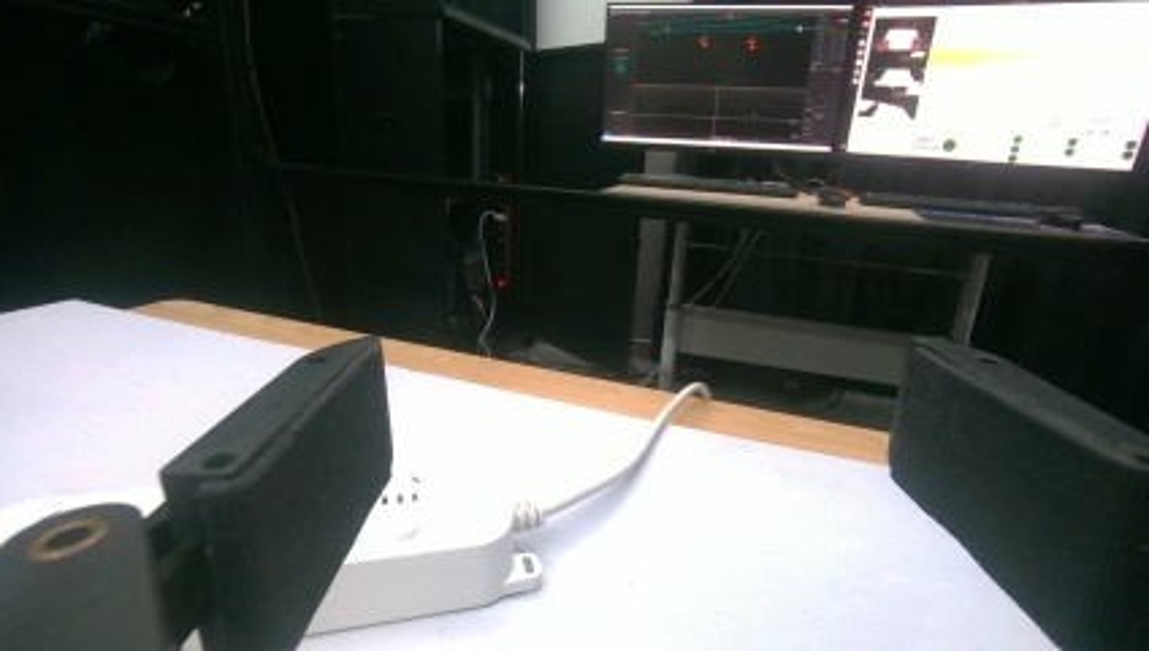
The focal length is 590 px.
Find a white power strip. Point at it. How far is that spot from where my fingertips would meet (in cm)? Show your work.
Where the fingertips would meet: at (620, 359), depth ≈ 11.2 cm
White power strip: at (432, 562), depth ≈ 22.8 cm
Ahead = object depth - fingertip depth = 22.8 - 11.2 = 11.6 cm
Right of the fingertips ≈ -6.4 cm
Down from the fingertips ≈ 8.6 cm
Total distance = √(ahead² + right² + down²) = √(11.6² + (-6.4)² + 8.6²) = 15.8 cm
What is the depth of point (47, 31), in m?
1.14
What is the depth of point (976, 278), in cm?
151.3
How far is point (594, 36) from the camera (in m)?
2.10
